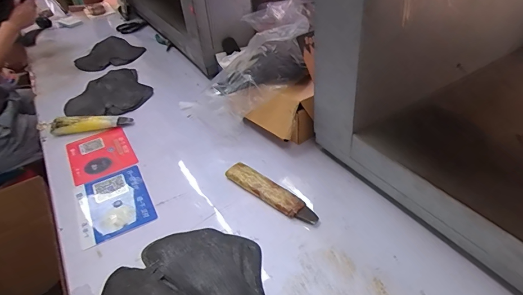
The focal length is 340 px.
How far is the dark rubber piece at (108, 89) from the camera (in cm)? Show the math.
Edge pixels: (65, 115), (138, 76)
Physical size across the line of sight ~ 21.7 cm
Size in the image = sqrt((138 - 65)**2 + (115 - 76)**2) = 83 px
Distance from the camera = focal length * physical size / size in the image = 340 * 21.7 / 83 = 88.9 cm
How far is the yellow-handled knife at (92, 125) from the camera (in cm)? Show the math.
Edge pixels: (50, 128), (132, 118)
Physical size across the line of sight ~ 18.5 cm
Size in the image = sqrt((132 - 50)**2 + (128 - 118)**2) = 83 px
Distance from the camera = focal length * physical size / size in the image = 340 * 18.5 / 83 = 75.8 cm
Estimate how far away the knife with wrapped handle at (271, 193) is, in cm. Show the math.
Edge pixels: (230, 167), (318, 222)
Physical size across the line of sight ~ 17.4 cm
Size in the image = sqrt((318 - 230)**2 + (222 - 167)**2) = 104 px
Distance from the camera = focal length * physical size / size in the image = 340 * 17.4 / 104 = 56.9 cm
